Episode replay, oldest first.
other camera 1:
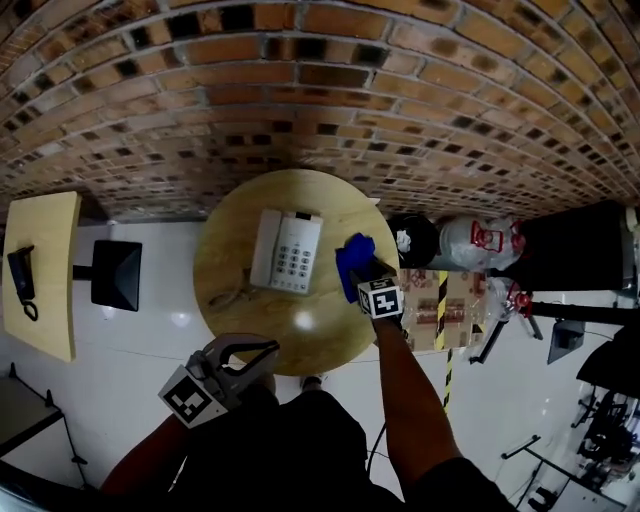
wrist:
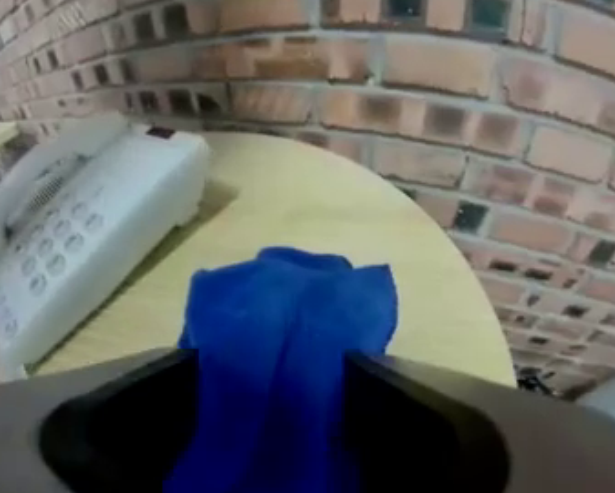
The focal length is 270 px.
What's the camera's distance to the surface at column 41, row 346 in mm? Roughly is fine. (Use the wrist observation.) 124
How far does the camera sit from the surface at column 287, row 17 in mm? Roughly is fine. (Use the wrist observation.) 243
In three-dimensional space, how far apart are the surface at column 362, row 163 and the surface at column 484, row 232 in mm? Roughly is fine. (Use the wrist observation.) 199
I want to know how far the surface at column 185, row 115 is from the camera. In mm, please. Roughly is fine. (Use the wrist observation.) 381
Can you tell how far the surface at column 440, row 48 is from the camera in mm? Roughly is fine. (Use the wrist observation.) 227
